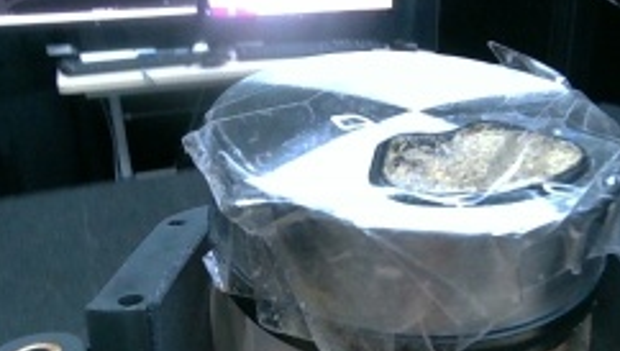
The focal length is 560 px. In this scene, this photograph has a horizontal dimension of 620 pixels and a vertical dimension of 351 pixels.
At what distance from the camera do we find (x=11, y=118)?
189.8 cm

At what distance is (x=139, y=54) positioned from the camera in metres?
1.785

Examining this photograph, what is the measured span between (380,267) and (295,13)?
2.024m

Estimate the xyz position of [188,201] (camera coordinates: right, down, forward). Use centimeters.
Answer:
(-6.4, 1.4, 29.6)

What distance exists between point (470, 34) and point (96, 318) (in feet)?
4.692

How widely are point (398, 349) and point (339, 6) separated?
2060 mm

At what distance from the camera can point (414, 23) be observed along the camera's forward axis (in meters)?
2.166

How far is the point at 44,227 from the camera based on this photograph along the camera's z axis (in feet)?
0.864

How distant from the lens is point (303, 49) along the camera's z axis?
187.0 cm

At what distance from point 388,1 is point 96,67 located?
1042 millimetres

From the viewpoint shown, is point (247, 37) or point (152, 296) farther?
point (247, 37)

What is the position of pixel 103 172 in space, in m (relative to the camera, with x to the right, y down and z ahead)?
(-0.725, -0.007, 1.996)

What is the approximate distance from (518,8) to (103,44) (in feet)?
4.187

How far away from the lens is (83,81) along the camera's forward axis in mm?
1479

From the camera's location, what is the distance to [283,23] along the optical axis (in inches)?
79.52

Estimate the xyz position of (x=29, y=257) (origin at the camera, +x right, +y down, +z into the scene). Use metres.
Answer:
(-0.116, 0.034, 0.232)

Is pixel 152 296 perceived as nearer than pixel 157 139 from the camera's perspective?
Yes

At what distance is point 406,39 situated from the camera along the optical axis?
2.173 m

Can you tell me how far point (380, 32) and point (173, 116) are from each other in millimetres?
830

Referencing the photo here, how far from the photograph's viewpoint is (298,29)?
2.041 m
